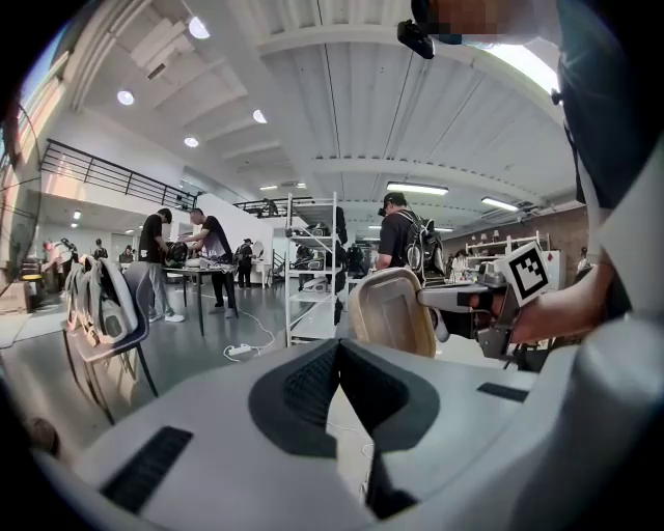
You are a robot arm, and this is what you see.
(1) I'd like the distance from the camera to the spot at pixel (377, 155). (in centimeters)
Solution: The depth is 217.7 cm.
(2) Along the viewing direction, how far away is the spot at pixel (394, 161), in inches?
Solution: It's about 89.0 in away.
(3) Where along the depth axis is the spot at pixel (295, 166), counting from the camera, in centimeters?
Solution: About 216.5 cm from the camera.
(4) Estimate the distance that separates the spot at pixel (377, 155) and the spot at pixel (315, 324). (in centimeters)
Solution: Close to 282.8 cm.
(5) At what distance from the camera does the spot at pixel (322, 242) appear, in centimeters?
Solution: 192.0 cm, roughly.
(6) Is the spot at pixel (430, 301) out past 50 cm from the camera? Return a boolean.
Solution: false
